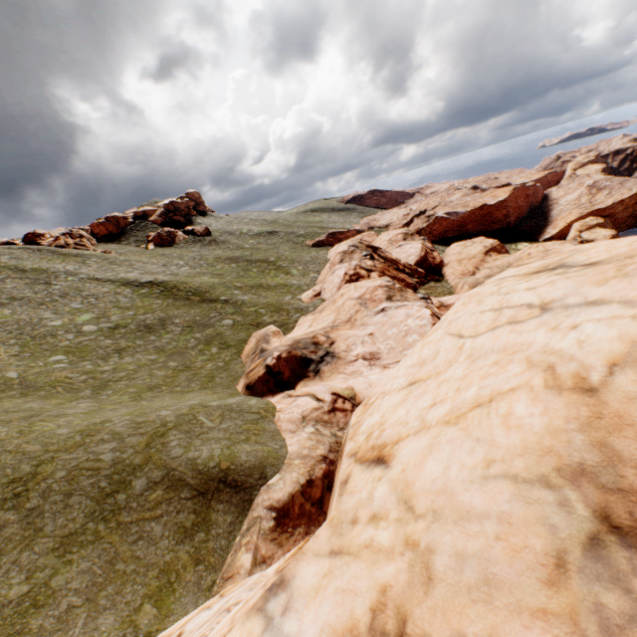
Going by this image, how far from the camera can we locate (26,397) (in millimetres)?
20703

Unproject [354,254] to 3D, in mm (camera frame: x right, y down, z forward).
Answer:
(5168, -9133, 45312)

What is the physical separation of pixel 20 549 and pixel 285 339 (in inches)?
849

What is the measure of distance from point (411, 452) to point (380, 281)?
30470mm

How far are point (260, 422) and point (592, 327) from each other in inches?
706

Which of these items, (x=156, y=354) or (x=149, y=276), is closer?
(x=156, y=354)

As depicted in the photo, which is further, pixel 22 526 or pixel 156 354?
pixel 156 354

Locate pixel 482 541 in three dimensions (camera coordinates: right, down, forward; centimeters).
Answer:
(133, 181, 258)

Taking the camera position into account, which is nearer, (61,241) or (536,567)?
(536,567)

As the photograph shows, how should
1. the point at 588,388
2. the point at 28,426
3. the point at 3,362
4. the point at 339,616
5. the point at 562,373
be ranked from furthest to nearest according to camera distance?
the point at 3,362 > the point at 28,426 > the point at 562,373 > the point at 588,388 > the point at 339,616

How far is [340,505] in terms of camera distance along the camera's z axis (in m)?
3.68

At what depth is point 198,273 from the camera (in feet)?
168

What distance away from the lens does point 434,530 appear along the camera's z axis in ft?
9.39

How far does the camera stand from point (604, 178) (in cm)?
6950

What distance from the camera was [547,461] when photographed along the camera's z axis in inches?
109

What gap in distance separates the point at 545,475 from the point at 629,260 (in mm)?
3451

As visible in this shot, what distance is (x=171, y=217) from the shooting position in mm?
74500

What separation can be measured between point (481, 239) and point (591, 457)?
66.0m

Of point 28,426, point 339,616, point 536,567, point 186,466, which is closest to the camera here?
point 536,567

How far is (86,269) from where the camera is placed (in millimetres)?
45469

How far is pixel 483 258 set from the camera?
171ft

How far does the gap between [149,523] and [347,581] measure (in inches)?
503

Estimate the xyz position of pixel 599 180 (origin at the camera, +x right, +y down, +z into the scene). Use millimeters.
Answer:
(61024, -29918, 69125)
